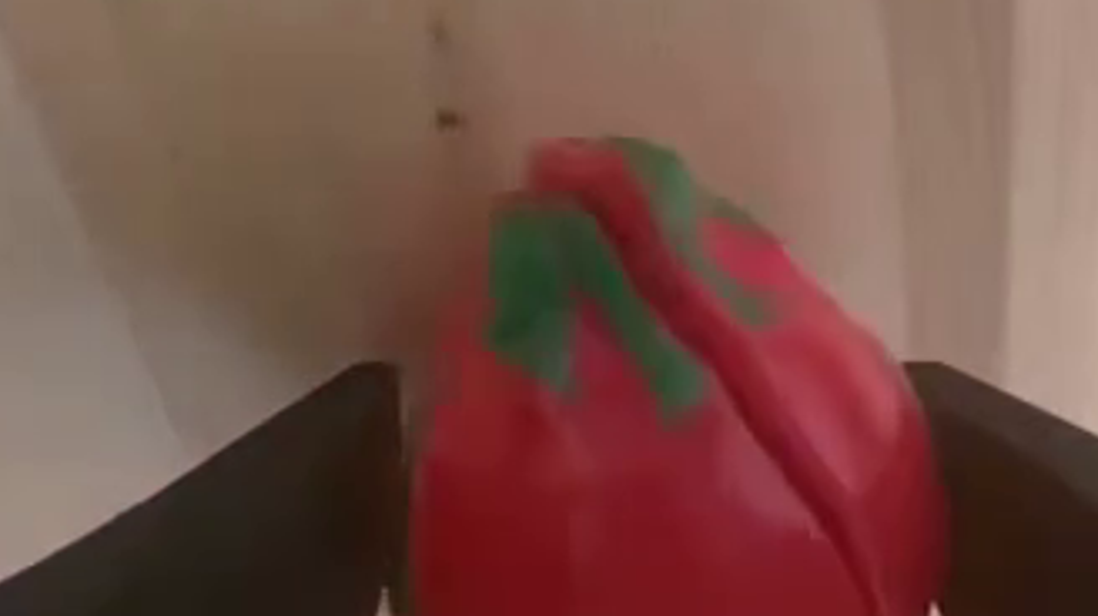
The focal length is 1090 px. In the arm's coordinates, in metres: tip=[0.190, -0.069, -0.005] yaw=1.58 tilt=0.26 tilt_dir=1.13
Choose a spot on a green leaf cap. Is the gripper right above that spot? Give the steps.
Green leaf cap: at (540, 289)
Spot straight below the gripper: (665, 399)
Offset right in the image ~ -0.014 m
Offset up in the image ~ 0.019 m
Image right, in the arm's axes = (cos(yaw), sin(yaw)) = (cos(1.58), sin(1.58)) = (-0.009, 1.000)
Image up, in the arm's axes = (-sin(yaw), cos(yaw)) = (-1.000, -0.009)
Move = offset right * image right + offset up * image up = -0.014 * (-0.009, 1.000) + 0.019 * (-1.000, -0.009) = (-0.019, -0.014) m
Target = tip + move = (0.190, -0.069) + (-0.019, -0.014) = (0.171, -0.083) m
Length of the move = sqrt((-0.019)**2 + (-0.014)**2) = 0.024 m
Lined up (within 0.02 m)? 0.024 >= 0.02, so no
